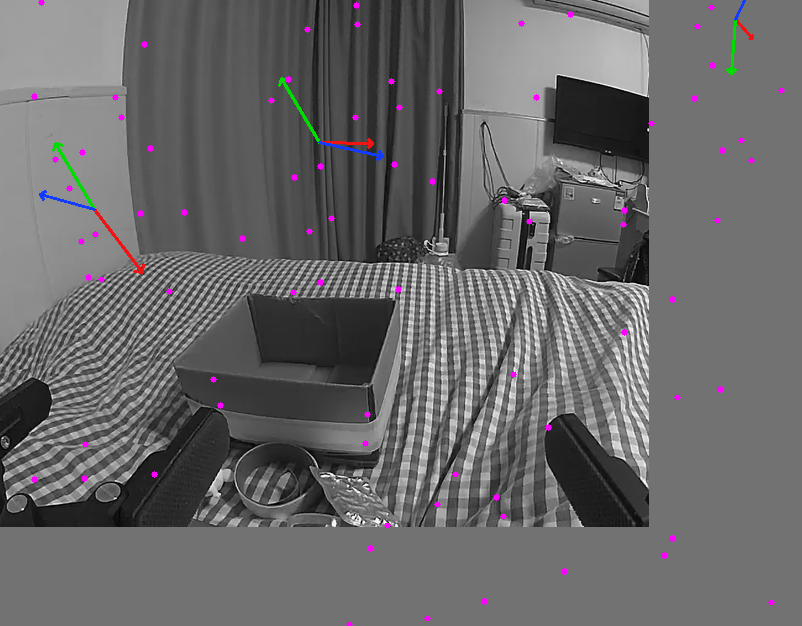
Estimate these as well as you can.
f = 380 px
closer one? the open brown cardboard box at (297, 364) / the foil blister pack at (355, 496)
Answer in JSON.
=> {"answer": "foil blister pack"}
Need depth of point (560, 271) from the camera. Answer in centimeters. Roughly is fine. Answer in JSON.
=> {"answer_cm": 164}
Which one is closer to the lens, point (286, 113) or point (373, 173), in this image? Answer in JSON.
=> {"answer": "point (286, 113)"}
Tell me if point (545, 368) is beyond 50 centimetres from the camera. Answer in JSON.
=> {"answer": false}
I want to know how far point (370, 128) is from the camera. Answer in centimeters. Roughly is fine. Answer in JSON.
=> {"answer_cm": 209}
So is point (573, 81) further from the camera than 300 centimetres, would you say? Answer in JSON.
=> {"answer": false}
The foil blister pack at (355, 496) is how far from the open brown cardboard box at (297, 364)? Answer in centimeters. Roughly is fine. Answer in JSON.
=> {"answer_cm": 25}
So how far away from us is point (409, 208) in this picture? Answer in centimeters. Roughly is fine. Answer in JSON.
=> {"answer_cm": 216}
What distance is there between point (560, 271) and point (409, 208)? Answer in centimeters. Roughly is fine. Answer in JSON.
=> {"answer_cm": 92}
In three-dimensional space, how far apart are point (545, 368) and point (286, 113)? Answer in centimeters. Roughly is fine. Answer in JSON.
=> {"answer_cm": 179}
